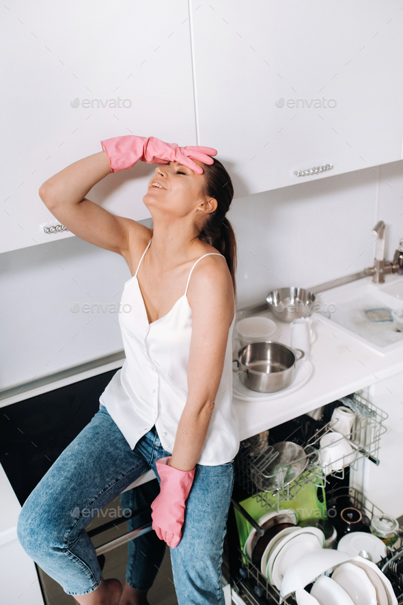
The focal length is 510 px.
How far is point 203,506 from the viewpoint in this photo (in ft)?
4.14

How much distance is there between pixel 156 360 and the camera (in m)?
1.31

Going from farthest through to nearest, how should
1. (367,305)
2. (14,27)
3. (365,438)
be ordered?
(367,305) > (365,438) > (14,27)

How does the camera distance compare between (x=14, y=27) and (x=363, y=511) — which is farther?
(x=363, y=511)

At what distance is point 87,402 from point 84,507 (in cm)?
43

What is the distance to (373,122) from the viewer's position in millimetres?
1563

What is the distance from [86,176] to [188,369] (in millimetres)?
511

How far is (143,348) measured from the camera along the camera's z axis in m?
1.34

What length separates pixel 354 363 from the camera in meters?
1.66

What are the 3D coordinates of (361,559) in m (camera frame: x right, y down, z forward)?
(0.43, 0.68, 1.35)

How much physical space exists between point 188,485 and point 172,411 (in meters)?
0.19

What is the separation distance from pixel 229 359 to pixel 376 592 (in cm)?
70

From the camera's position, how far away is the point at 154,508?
1272 millimetres

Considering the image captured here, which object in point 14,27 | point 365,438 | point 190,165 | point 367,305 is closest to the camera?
point 14,27

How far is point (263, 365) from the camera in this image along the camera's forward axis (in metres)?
1.71

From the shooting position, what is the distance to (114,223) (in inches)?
51.7

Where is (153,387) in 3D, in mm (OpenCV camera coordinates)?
(-126, 222, 1331)

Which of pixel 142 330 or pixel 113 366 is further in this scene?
pixel 113 366

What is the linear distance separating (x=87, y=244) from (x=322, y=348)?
2.83 ft

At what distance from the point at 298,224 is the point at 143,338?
37.1 inches

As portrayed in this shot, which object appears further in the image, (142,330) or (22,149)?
(142,330)

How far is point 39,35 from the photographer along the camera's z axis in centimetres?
103

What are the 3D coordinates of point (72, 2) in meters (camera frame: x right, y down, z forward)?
(-0.26, -0.61, 1.04)
